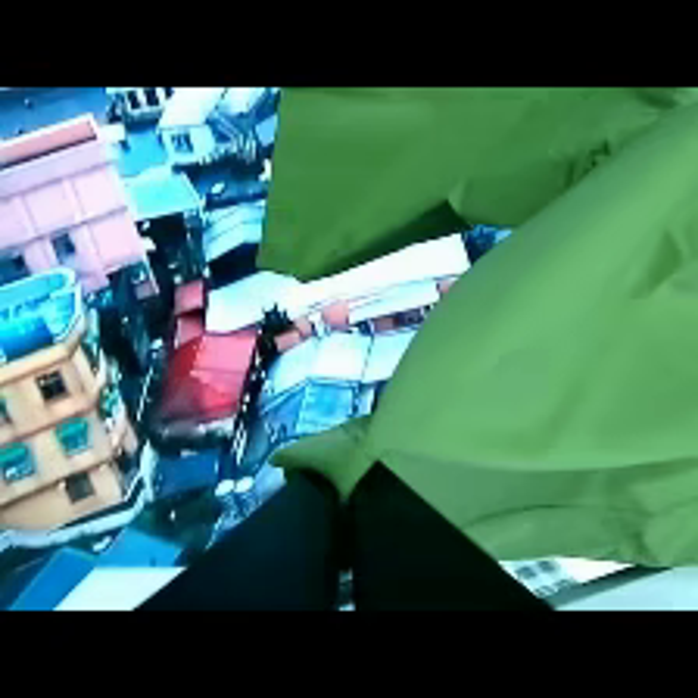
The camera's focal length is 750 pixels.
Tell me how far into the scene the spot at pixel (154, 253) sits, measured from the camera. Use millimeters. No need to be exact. 399
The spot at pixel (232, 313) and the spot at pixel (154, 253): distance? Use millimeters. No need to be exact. 52
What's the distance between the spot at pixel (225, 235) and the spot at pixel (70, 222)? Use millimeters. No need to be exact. 80
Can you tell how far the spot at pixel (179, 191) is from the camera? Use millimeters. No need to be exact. 396
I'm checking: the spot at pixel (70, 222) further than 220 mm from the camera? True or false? true
